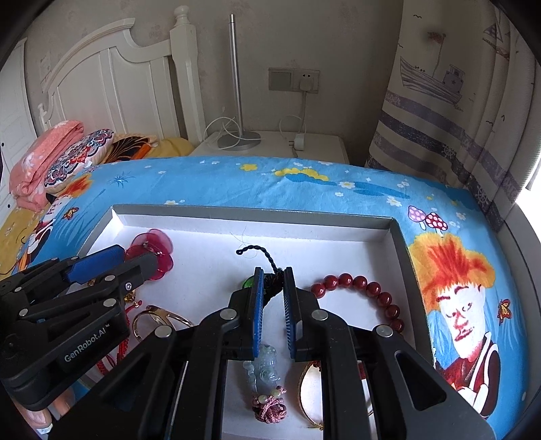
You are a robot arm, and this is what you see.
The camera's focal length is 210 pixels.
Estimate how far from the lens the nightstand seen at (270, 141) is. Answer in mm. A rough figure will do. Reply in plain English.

I'd say 654mm.

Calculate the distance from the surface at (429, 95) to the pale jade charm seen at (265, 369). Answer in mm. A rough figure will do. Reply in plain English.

Just about 524mm.

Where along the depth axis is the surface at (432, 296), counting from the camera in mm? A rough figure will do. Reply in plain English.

I'd estimate 134mm.

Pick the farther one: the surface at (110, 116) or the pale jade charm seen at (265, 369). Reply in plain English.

The farther one is the surface at (110, 116).

